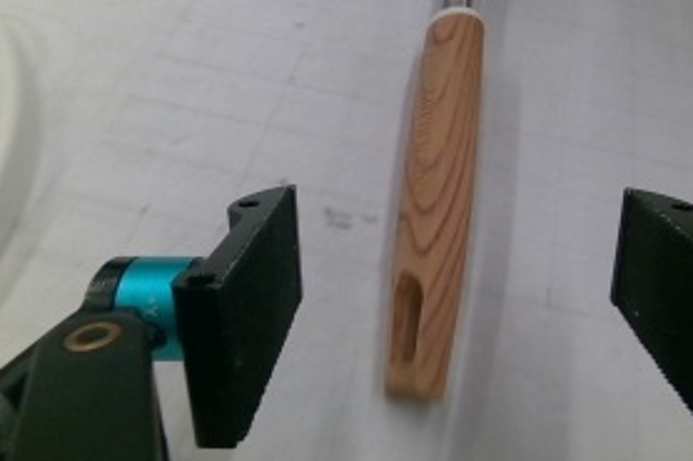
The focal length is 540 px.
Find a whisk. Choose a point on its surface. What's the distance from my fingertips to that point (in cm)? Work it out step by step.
Where the fingertips would meet: at (452, 235), depth ≈ 11.4 cm
Whisk: at (444, 120), depth ≈ 15.7 cm
Ahead = object depth - fingertip depth = 15.7 - 11.4 = 4.3 cm
Right of the fingertips ≈ 0.1 cm
Down from the fingertips ≈ -3.0 cm
Total distance = sqrt(ahead^2 + right^2 + down^2) = sqrt(4.3^2 + 0.1^2 + (-3.0)^2) = 5.2 cm
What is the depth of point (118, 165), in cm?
16.7
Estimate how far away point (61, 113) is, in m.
0.18
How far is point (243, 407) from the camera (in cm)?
7.5
